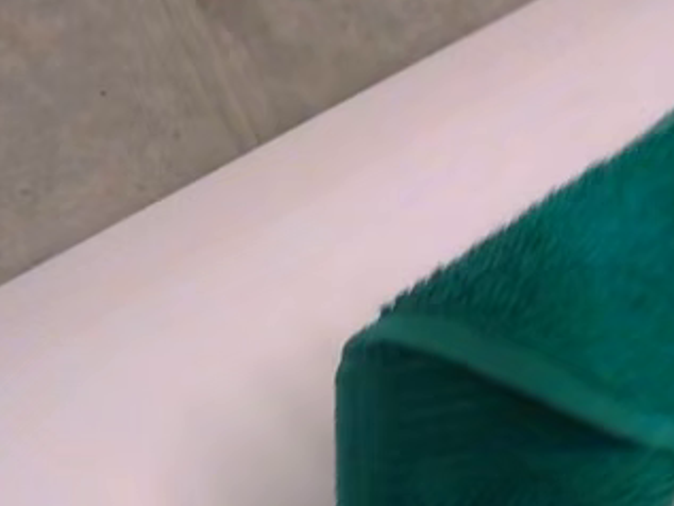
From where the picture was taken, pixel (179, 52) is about 0.627 metres away.
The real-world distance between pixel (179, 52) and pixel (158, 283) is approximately 0.220 metres.
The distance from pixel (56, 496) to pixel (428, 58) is 0.471 metres.
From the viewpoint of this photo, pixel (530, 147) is 0.421 metres away.
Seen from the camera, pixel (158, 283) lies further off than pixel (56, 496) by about 0.146 metres.
